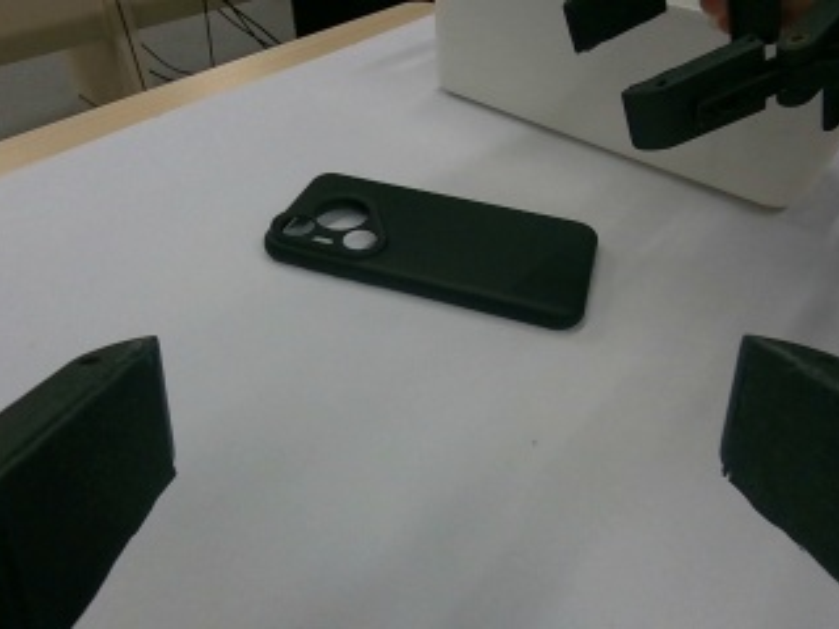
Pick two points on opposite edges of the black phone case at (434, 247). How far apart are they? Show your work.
Actual size: about 16.3 cm
Edge pixels: (278, 215), (589, 280)
Apparent size = sqrt((589 - 278)^2 + (280 - 215)^2) = 318 px
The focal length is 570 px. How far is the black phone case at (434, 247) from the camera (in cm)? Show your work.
Depth = focal length * actual size / apparent size = 570 * 16.3 / 318 = 29.2 cm
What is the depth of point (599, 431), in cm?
22.4
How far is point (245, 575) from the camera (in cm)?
18.3
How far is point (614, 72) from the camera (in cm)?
33.7
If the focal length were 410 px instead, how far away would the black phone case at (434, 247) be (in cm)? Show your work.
Depth = focal length * actual size / apparent size = 410 * 16.3 / 318 = 21.0 cm
